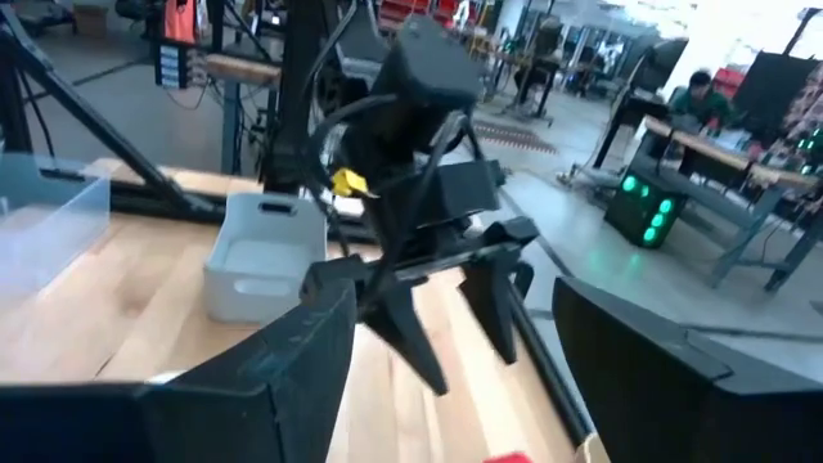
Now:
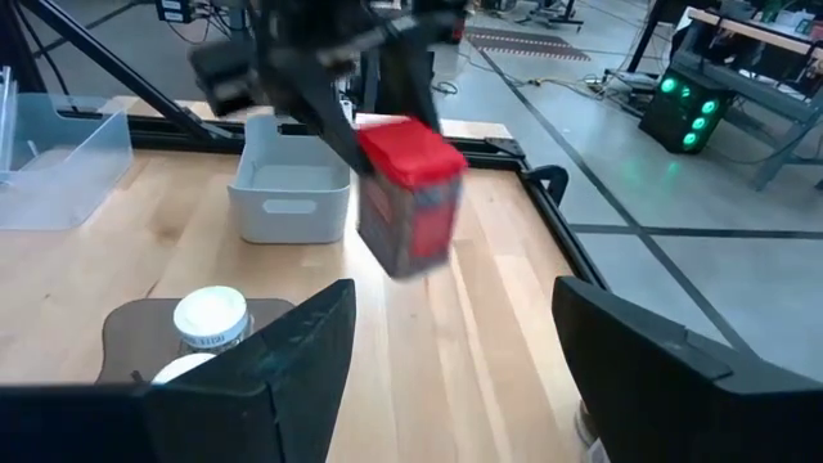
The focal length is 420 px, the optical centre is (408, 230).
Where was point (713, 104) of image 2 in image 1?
[669, 204]
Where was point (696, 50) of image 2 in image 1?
[652, 156]
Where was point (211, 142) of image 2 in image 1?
[190, 212]
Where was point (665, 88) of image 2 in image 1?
[626, 186]
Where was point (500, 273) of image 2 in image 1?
[465, 365]
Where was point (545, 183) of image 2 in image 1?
[512, 276]
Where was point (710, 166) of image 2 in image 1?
[669, 261]
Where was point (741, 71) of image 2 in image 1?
[692, 177]
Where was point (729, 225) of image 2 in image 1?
[688, 320]
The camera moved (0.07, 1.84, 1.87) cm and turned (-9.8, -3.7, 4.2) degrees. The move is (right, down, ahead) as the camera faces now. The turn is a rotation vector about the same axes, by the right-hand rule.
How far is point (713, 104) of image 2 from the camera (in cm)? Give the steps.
In image 1: (669, 204)
Lens distortion: small
Without the rotation = (669, 204) rotated by (9.8, 3.7, -4.2) degrees = (712, 106)
Shift in y = 106 - 104 = 2 px, too small to triangulate
Estimated depth ~ 298.1 cm
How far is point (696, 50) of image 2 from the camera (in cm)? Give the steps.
In image 1: (652, 156)
Lens distortion: small
Without the rotation = (652, 156) rotated by (9.8, 3.7, -4.2) degrees = (694, 53)
Shift in y = 53 - 50 = 3 px, too small to triangulate
Estimated depth ~ 336.2 cm
